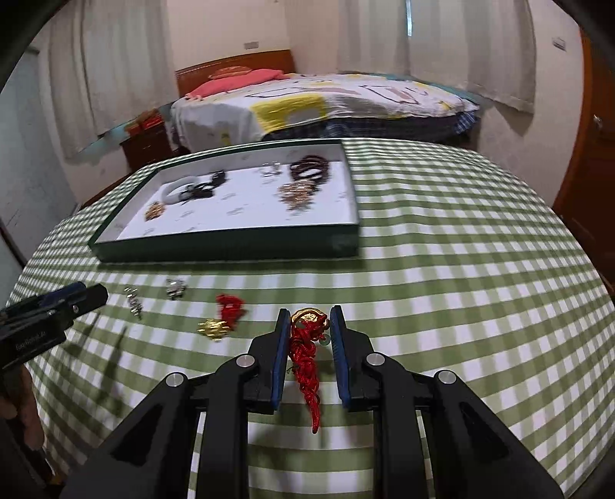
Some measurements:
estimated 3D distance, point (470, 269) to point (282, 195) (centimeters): 22.1
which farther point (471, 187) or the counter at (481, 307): point (471, 187)
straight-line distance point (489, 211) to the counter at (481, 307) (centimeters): 16.0
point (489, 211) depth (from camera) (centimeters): 23.3
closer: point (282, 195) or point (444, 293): point (444, 293)
